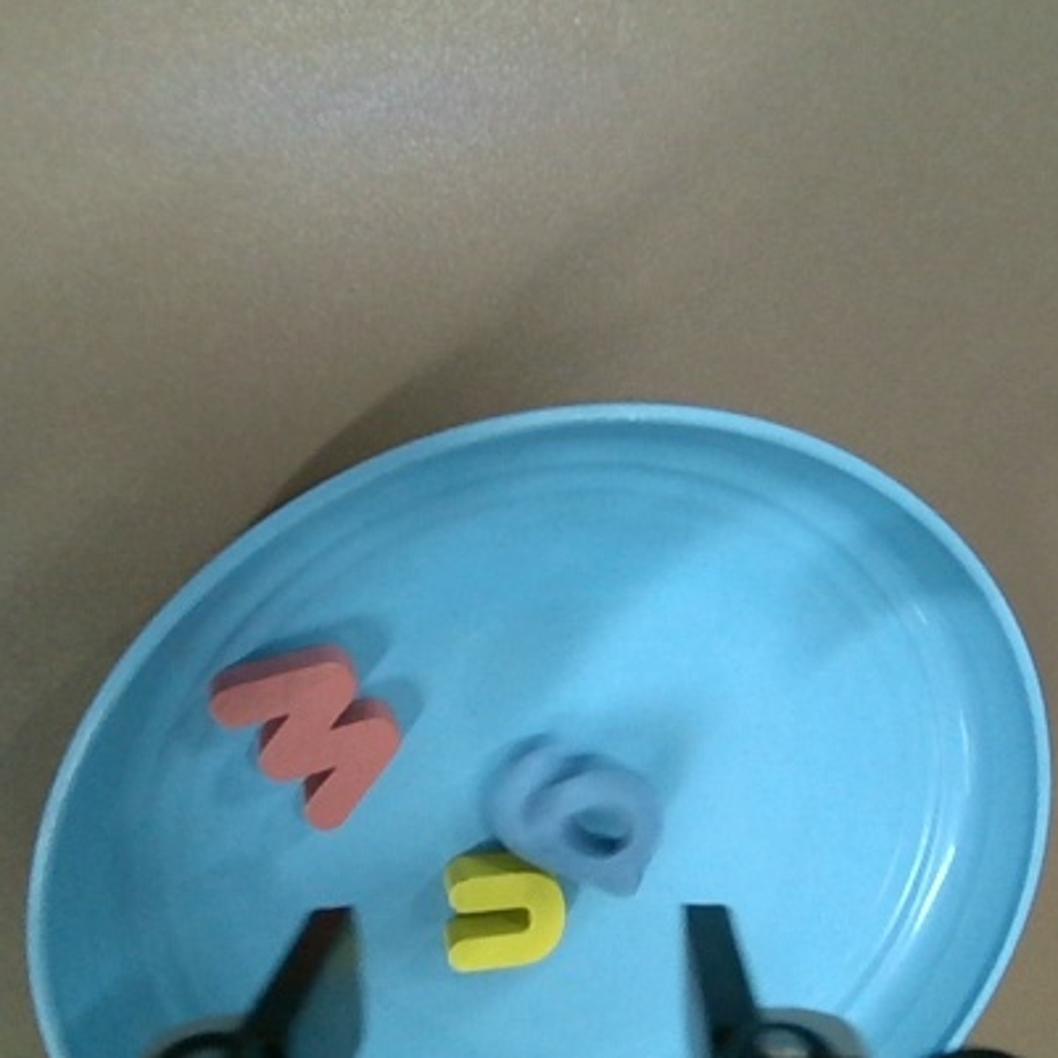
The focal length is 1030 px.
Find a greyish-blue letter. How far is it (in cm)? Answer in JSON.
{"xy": [576, 808], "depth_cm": 20.8}
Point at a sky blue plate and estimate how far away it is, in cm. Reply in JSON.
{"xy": [877, 626], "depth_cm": 20.6}
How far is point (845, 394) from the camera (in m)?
0.199
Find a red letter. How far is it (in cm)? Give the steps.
Location: (310, 732)
Edges: (257, 660), (370, 785)
Size in the image = sqrt((370 - 257)^2 + (785 - 660)^2) = 169 px
Physical size ≈ 3.2 cm
Distance from the camera = focal length * physical size / size in the image = 1030 * 3.2 / 169 = 19.5 cm
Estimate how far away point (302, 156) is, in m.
0.163
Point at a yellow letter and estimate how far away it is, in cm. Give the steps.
Location: (505, 914)
Edges: (503, 850), (508, 966)
Size in the image = sqrt((508 - 503)^2 + (966 - 850)^2) = 116 px
Physical size ≈ 2.3 cm
Distance from the camera = focal length * physical size / size in the image = 1030 * 2.3 / 116 = 20.4 cm
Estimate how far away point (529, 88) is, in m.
0.168
